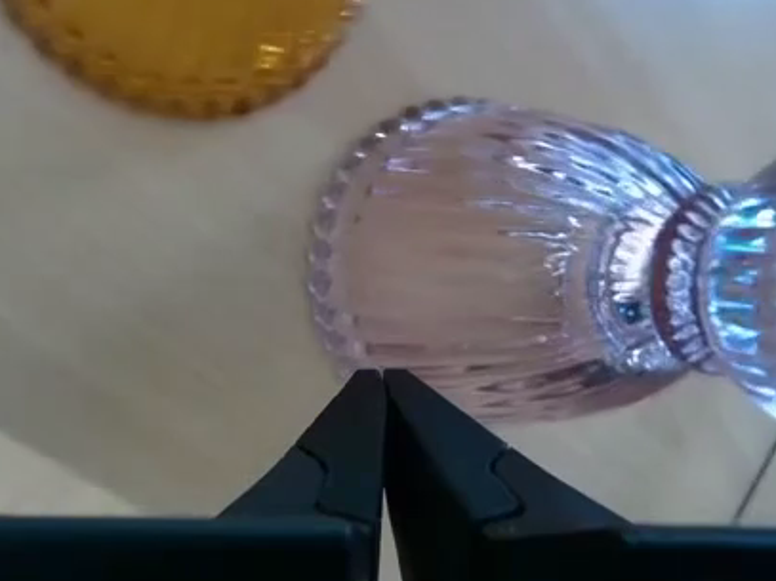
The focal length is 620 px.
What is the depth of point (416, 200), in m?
0.13
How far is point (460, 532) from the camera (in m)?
0.06
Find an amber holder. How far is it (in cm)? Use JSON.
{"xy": [172, 16], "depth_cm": 10.1}
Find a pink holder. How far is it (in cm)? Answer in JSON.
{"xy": [506, 301], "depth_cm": 12.6}
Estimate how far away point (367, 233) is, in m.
0.12
